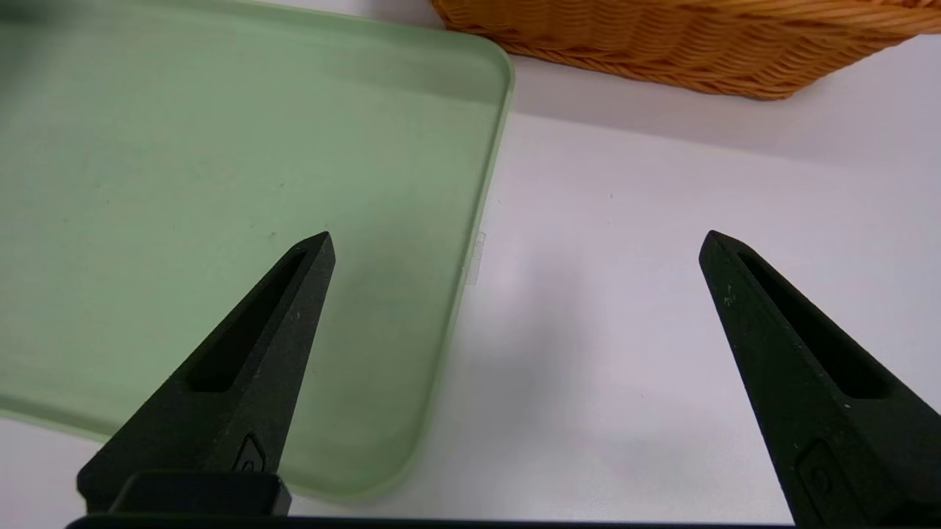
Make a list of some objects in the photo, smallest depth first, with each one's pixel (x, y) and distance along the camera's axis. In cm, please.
- brown wicker basket: [763, 49]; 24.0 cm
- green plastic tray: [157, 159]; 27.7 cm

